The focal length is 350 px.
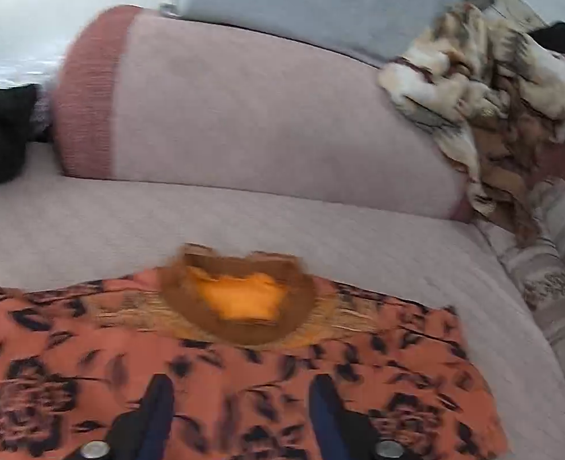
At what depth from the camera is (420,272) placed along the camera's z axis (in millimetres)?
467

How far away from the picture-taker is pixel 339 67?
1.746 feet

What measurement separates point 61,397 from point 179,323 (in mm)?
113

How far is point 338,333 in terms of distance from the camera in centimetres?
31.8

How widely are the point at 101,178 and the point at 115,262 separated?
194 mm

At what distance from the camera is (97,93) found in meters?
0.404

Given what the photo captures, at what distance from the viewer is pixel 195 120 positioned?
455 millimetres

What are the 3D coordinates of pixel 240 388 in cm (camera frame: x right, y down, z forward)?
(-3.0, 11.5, 23.8)

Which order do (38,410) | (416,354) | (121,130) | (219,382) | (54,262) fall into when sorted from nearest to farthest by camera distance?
(38,410) < (219,382) < (54,262) < (416,354) < (121,130)

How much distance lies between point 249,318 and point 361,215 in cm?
29.8

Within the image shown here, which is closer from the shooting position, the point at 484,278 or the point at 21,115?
the point at 21,115

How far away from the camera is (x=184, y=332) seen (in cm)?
26.3

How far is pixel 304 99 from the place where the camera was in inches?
19.74

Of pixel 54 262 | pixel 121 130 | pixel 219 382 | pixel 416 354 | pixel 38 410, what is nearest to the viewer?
pixel 38 410

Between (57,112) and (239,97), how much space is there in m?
0.261

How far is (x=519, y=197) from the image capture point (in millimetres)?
554

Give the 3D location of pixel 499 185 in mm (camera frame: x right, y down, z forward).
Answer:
(419, -102, 587)

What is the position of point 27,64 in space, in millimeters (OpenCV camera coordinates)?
(-404, -304, 431)

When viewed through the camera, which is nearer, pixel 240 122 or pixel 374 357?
pixel 374 357

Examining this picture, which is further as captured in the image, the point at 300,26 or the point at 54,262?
the point at 300,26

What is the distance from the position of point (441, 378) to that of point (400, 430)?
0.088m

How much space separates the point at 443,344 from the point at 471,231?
409 millimetres

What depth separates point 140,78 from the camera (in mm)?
414
